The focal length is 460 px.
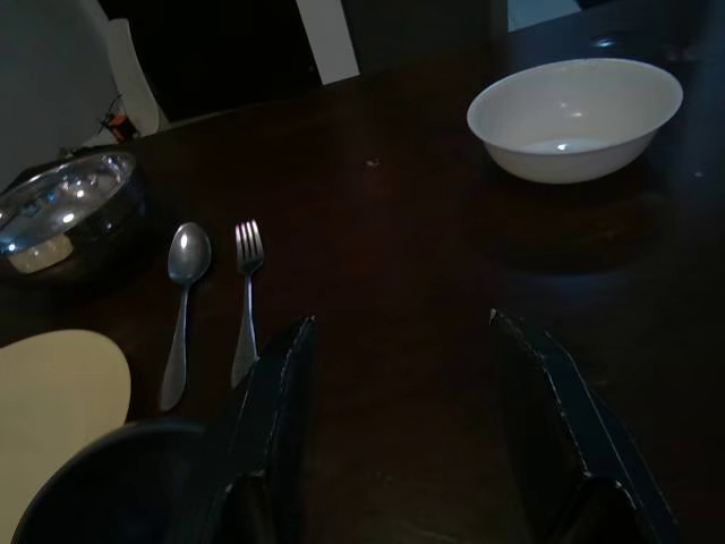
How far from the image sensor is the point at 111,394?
11.42 inches

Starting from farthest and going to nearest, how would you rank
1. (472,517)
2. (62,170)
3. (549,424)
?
1. (62,170)
2. (472,517)
3. (549,424)

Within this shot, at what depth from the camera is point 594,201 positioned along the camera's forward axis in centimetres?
33.7

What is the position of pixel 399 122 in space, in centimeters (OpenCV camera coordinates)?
(3.6, -16.2, 50.0)

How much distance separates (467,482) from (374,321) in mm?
116

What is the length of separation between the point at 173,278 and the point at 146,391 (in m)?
0.100

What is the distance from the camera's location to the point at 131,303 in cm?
38.1

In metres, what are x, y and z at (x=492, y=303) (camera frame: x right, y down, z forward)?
(0.080, 0.019, 0.293)

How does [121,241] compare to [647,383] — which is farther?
[121,241]

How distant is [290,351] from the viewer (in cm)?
8.6

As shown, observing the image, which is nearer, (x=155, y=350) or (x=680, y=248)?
(x=680, y=248)

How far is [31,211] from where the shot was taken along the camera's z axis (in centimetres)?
43.1

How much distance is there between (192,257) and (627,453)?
36.0cm

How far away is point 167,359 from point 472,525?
0.747 feet

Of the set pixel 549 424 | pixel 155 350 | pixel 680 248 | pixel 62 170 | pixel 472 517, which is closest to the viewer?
pixel 549 424

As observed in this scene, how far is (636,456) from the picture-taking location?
6.9 cm

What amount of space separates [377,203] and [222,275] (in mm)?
144

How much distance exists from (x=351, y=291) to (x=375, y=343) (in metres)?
0.053

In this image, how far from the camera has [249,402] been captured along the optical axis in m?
0.075

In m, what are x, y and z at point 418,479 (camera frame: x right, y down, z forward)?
(0.026, 0.102, 0.228)

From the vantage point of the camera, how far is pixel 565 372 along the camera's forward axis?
0.078 metres

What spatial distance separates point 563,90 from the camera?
0.403m
